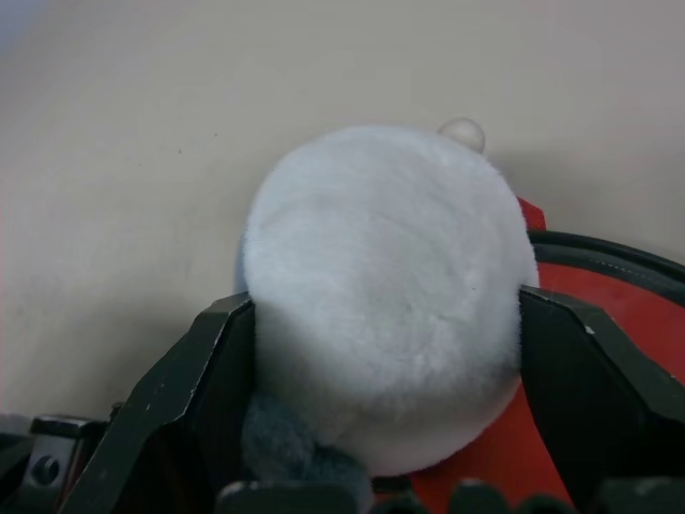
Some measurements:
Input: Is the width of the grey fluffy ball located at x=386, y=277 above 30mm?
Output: Yes
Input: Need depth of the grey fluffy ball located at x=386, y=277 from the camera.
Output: Approx. 8cm
